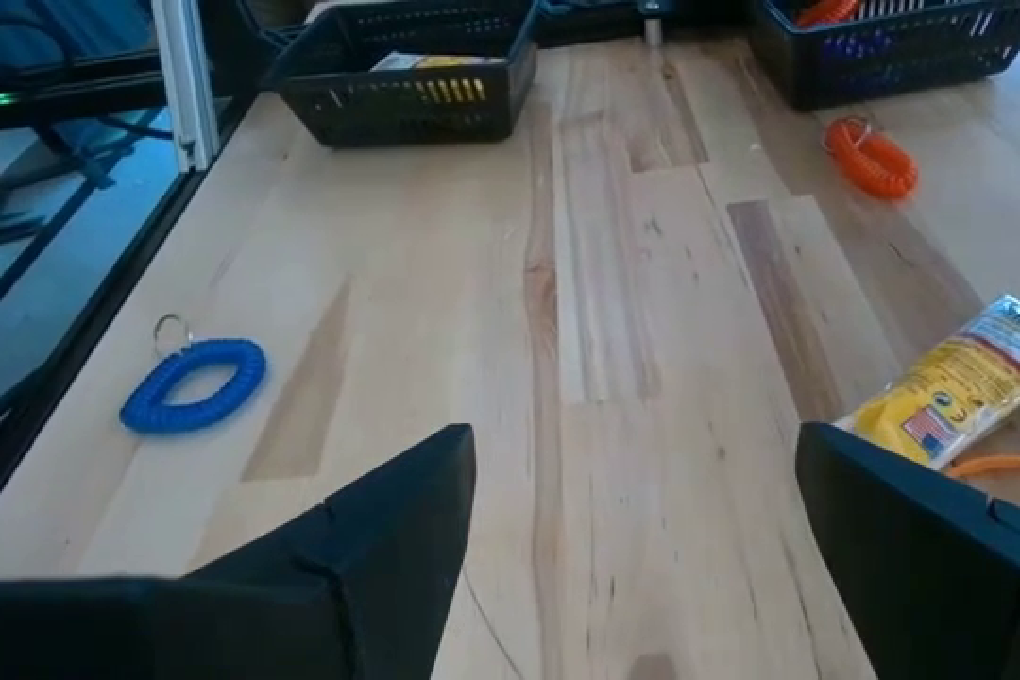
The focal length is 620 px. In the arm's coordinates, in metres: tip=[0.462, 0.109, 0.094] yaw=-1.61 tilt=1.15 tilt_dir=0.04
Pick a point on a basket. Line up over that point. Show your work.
Basket: pixel (361, 106)
Spot straight below the gripper: (684, 640)
Error right in the image ≈ -0.159 m
Error up in the image ≈ 0.290 m
Image right, in the arm's axes = (cos(yaw), sin(yaw)) = (cos(-1.61), sin(-1.61)) = (-0.039, -0.999)
Image up, in the arm's axes = (-sin(yaw), cos(yaw)) = (0.999, -0.039)
Move = error right × image right + error up × image up = -0.159 × (-0.039, -0.999) + 0.290 × (0.999, -0.039) = (0.296, 0.148) m
Goal = tip + move = (0.462, 0.109) + (0.296, 0.148) = (0.758, 0.257) m
Length of the move = √(0.296² + 0.148²) = 0.331 m
Lined up before moving (within 0.02 m)? 0.331 ≥ 0.02, so no
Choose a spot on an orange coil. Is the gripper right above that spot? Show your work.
Orange coil: pixel (877, 167)
Spot straight below the gripper: (684, 640)
Error right in the image ≈ 0.120 m
Error up in the image ≈ 0.217 m
Image right, in the arm's axes = (cos(yaw), sin(yaw)) = (cos(-1.61), sin(-1.61)) = (-0.039, -0.999)
Image up, in the arm's axes = (-sin(yaw), cos(yaw)) = (0.999, -0.039)
Move = error right × image right + error up × image up = 0.120 × (-0.039, -0.999) + 0.217 × (0.999, -0.039) = (0.212, -0.128) m
Goal = tip + move = (0.462, 0.109) + (0.212, -0.128) = (0.674, -0.019) m
Length of the move = √(0.212² + (-0.128)²) = 0.248 m
Lined up (within 0.02 m)? 0.248 ≥ 0.02, so no
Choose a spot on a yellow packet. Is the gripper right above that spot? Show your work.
Yellow packet: pixel (1003, 359)
Spot straight below the gripper: (684, 640)
Error right in the image ≈ 0.116 m
Error up in the image ≈ 0.078 m
Image right, in the arm's axes = (cos(yaw), sin(yaw)) = (cos(-1.61), sin(-1.61)) = (-0.039, -0.999)
Image up, in the arm's axes = (-sin(yaw), cos(yaw)) = (0.999, -0.039)
Move = error right × image right + error up × image up = 0.116 × (-0.039, -0.999) + 0.078 × (0.999, -0.039) = (0.073, -0.119) m
Goal = tip + move = (0.462, 0.109) + (0.073, -0.119) = (0.535, -0.010) m
Length of the move = √(0.073² + (-0.119)²) = 0.140 m
Lined up (within 0.02 m)? 0.140 ≥ 0.02, so no
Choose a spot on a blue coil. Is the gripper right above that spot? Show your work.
Blue coil: pixel (152, 416)
Spot straight below the gripper: (684, 640)
Error right in the image ≈ -0.209 m
Error up in the image ≈ 0.089 m
Image right, in the arm's axes = (cos(yaw), sin(yaw)) = (cos(-1.61), sin(-1.61)) = (-0.039, -0.999)
Image up, in the arm's axes = (-sin(yaw), cos(yaw)) = (0.999, -0.039)
Move = error right × image right + error up × image up = -0.209 × (-0.039, -0.999) + 0.089 × (0.999, -0.039) = (0.097, 0.205) m
Goal = tip + move = (0.462, 0.109) + (0.097, 0.205) = (0.559, 0.314) m
Length of the move = √(0.097² + 0.205²) = 0.227 m
Lined up (within 0.02 m)? 0.227 ≥ 0.02, so no
